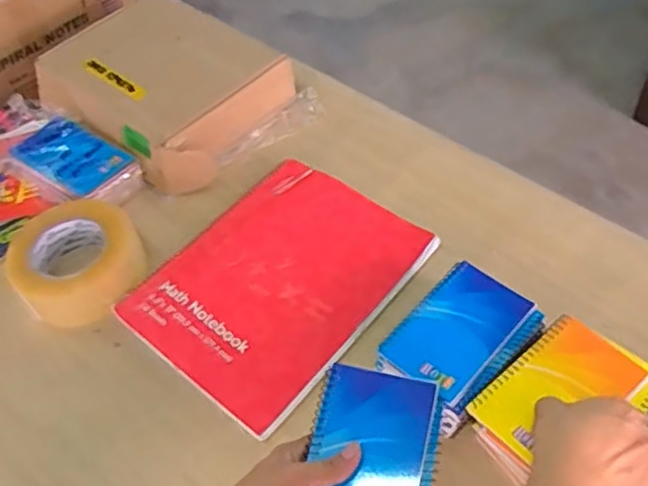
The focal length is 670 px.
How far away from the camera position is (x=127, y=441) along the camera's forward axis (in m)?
0.630

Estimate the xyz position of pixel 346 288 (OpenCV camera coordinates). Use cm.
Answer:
(2.3, 4.6, 68.7)

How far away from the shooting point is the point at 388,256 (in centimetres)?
70.9

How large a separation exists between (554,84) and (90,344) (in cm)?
209.8

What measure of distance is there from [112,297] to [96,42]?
38.0cm

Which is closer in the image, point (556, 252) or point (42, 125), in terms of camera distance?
point (556, 252)

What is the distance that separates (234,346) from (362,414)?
0.666ft

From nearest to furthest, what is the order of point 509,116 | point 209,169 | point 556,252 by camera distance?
point 556,252, point 209,169, point 509,116

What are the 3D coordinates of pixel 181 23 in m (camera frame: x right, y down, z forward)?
(-0.196, -0.301, 0.919)

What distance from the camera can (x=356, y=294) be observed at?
680mm

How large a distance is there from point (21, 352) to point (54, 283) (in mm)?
78

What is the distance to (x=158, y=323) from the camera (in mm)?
675

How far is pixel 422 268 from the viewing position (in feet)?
2.319

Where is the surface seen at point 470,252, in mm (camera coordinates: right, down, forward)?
(160, 11, 731)

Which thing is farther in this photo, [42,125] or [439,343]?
[42,125]

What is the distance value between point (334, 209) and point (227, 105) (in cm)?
18.7

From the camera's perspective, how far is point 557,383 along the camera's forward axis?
1.826ft

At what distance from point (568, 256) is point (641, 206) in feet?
4.626

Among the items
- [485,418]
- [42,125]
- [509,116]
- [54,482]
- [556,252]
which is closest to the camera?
[485,418]

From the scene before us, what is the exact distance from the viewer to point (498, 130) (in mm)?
2432

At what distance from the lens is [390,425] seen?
19.01 inches

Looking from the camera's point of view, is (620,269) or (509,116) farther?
(509,116)

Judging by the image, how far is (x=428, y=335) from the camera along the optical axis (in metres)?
0.599
